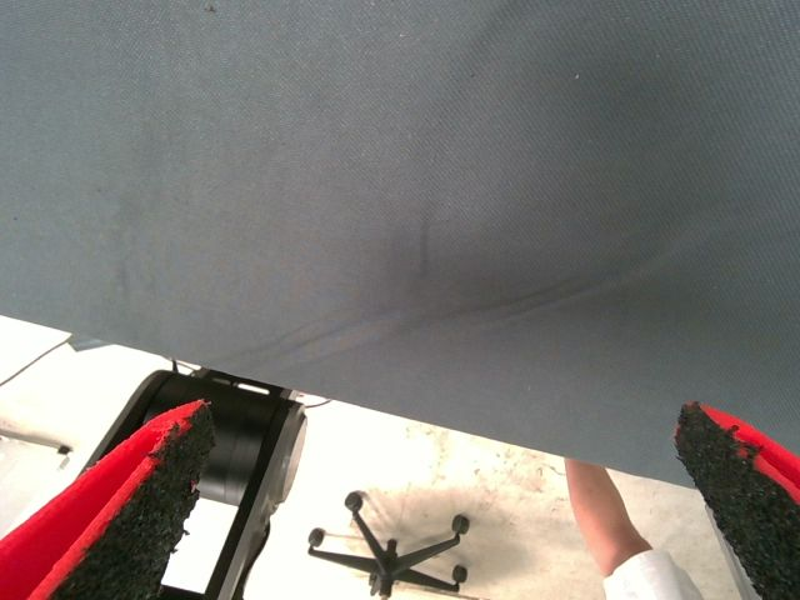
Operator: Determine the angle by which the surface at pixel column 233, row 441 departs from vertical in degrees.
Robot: 32
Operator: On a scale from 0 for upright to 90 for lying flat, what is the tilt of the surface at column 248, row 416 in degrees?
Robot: 7
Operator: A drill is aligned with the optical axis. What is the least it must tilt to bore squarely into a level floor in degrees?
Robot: 34
